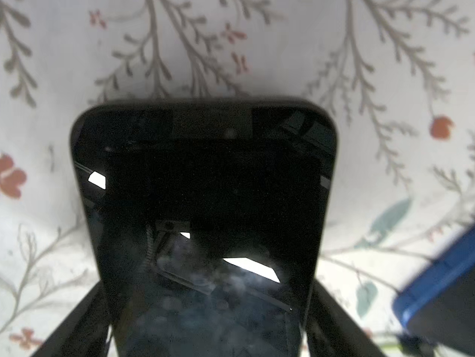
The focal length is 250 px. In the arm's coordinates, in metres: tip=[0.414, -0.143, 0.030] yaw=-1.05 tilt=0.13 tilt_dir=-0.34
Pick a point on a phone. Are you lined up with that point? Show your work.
Phone: at (191, 250)
Where the gripper would land: (204, 292)
Offset right in the picture ≈ -0.005 m
Offset up in the picture ≈ 0.025 m
Picture right, in the arm's axes = (cos(yaw), sin(yaw)) = (cos(-1.05), sin(-1.05)) = (0.498, -0.867)
Picture up, in the arm's axes = (-sin(yaw), cos(yaw)) = (0.867, 0.498)
Move = offset right × picture right + offset up × picture up = -0.005 × (0.498, -0.867) + 0.025 × (0.867, 0.498) = (0.019, 0.017) m
Target = tip + move = (0.414, -0.143) + (0.019, 0.017) = (0.433, -0.126) m
Length of the move = √(0.019² + 0.017²) = 0.025 m
Lined up (within 0.02 m)? 0.025 ≥ 0.02, so no
